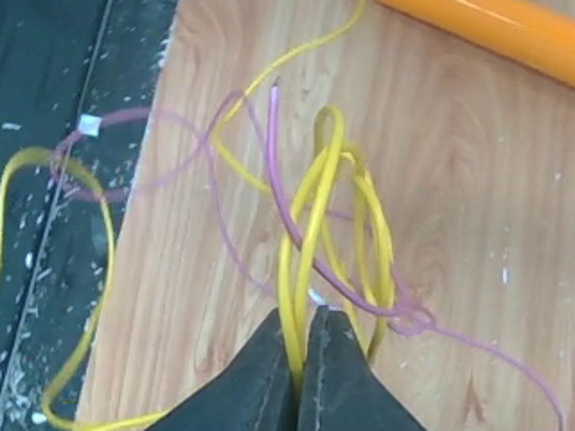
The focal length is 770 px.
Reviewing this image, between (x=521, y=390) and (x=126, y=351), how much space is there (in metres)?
0.213

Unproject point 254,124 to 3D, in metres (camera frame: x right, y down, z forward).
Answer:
(-0.018, -0.050, 0.431)

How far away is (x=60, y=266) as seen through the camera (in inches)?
15.74

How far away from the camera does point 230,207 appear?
418 mm

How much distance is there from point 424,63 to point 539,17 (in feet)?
0.229

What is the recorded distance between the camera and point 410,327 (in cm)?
41.5

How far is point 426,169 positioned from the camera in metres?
0.439

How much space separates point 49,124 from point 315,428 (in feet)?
1.175

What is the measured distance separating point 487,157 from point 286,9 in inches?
5.69

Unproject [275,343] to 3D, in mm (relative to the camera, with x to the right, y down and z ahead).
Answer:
(-2, 21, 124)

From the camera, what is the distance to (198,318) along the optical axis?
40.2cm

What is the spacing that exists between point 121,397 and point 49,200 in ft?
0.355

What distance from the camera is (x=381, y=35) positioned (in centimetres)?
45.5

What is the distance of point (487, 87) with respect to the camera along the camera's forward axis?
0.457m

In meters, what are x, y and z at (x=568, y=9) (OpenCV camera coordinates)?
(0.177, -0.129, 0.477)

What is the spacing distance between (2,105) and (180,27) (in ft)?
0.341

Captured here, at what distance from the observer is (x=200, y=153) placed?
42.3cm

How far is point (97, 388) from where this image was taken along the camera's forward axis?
1.268 feet
